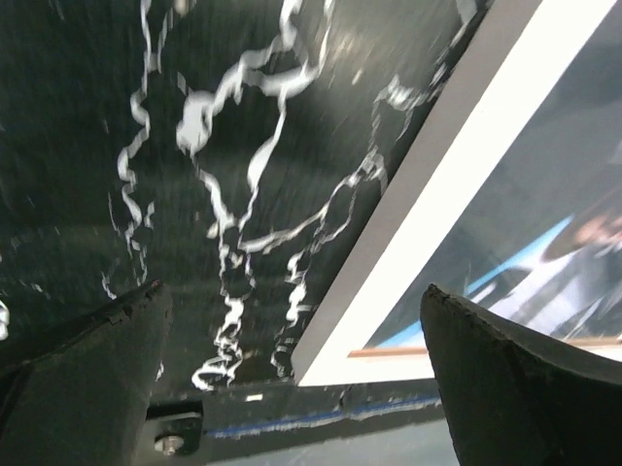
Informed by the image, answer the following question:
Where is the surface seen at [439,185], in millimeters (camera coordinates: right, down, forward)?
(52, -19, 170)

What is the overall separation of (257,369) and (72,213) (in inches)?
6.16

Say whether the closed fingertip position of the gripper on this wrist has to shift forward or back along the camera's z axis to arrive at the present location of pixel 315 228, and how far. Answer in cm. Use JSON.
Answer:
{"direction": "forward", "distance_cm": 4.3}

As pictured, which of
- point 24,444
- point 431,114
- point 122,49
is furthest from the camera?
point 431,114

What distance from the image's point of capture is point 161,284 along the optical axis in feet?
0.46

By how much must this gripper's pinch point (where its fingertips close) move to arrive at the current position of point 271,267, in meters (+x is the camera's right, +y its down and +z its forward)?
(-0.013, -0.003, 0.053)

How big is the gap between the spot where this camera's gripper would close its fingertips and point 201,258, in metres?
0.06

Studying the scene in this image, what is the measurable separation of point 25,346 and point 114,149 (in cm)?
7.6

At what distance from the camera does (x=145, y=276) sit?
0.18m

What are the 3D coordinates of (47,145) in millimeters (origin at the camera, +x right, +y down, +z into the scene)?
(-85, -28, 132)

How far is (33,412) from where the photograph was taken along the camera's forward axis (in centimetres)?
7.1

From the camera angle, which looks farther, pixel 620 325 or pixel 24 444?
pixel 620 325

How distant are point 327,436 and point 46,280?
0.30 metres

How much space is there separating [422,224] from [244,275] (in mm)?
85

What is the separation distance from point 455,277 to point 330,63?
0.14 metres

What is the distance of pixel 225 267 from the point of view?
193mm

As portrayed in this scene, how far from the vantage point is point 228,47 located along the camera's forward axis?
128 mm

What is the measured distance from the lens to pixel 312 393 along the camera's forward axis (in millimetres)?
312

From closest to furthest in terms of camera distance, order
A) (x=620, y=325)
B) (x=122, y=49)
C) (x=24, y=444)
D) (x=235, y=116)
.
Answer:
(x=24, y=444), (x=122, y=49), (x=235, y=116), (x=620, y=325)

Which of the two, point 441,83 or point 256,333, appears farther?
point 256,333

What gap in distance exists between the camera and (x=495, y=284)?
0.25m

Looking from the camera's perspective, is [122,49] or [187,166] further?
[187,166]

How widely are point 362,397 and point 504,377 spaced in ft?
0.90

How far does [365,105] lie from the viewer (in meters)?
0.15

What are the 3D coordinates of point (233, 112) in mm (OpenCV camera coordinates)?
(-26, -41, 143)

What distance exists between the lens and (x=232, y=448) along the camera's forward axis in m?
0.34

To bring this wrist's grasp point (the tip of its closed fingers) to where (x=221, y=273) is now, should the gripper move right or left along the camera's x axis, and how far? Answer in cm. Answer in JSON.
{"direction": "left", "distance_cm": 3.6}
